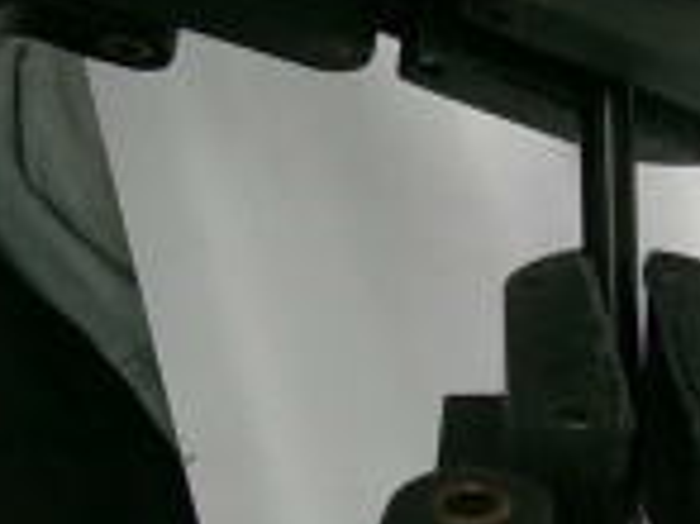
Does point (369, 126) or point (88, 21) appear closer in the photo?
point (88, 21)

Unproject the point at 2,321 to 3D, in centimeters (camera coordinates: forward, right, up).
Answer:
(29.5, -9.0, -1.6)

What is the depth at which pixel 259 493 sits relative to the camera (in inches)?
7.89

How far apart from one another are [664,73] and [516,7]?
0.062 ft

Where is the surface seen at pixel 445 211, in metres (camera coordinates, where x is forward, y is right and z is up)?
(0.194, 0.018, 0.009)

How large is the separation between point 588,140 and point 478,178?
8.3 centimetres

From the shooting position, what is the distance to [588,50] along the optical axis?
0.319 feet

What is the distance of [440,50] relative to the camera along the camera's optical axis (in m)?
0.103

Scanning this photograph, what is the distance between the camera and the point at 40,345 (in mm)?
295

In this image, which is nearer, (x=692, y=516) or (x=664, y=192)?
(x=692, y=516)

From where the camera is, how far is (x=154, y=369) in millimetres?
295

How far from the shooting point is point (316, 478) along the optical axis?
0.197 metres

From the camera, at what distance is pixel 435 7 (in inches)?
4.07

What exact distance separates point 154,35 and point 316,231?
3.80 inches

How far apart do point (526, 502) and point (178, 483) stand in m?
0.232

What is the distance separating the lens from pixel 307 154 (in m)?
0.205

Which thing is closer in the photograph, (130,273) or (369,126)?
(369,126)

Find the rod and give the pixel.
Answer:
[607, 169]
